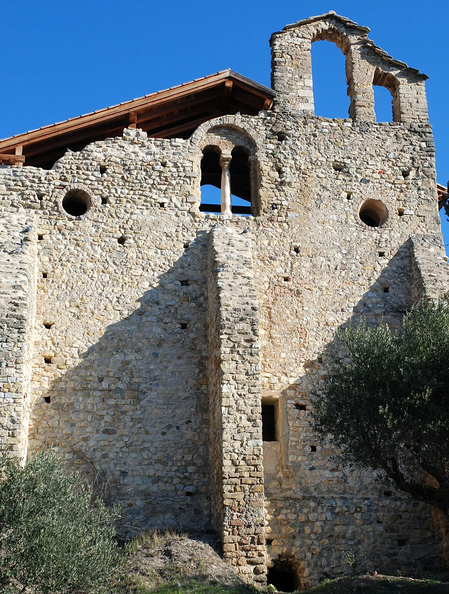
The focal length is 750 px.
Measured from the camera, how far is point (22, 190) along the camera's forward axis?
646 inches

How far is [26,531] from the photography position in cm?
1063

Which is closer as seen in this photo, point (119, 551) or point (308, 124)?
point (119, 551)

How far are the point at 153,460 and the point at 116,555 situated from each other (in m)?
2.76

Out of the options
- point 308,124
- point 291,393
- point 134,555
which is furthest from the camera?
point 308,124

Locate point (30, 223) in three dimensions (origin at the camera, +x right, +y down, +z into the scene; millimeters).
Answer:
(-4117, -1559, 16028)

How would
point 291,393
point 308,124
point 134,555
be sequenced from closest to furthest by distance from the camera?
point 134,555
point 291,393
point 308,124

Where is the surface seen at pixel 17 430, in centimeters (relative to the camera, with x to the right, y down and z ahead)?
(-367, 236, 1326)

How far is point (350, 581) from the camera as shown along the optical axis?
12.8 m

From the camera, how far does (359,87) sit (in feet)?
62.2

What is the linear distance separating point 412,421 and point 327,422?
1.66 meters

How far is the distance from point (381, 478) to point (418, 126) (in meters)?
9.13

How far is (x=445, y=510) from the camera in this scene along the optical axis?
1229 centimetres

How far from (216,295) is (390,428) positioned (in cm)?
468

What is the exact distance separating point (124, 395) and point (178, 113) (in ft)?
24.4

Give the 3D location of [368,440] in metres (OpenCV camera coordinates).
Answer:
(2.48, 2.47, 12.75)

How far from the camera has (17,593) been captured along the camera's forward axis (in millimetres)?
10885

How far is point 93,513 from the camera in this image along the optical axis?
12.2m

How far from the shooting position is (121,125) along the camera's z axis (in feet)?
58.5

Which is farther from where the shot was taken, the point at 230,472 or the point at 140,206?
the point at 140,206

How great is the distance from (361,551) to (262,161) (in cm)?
892

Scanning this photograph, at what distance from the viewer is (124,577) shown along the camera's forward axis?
471 inches

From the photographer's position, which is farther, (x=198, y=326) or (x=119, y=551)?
(x=198, y=326)
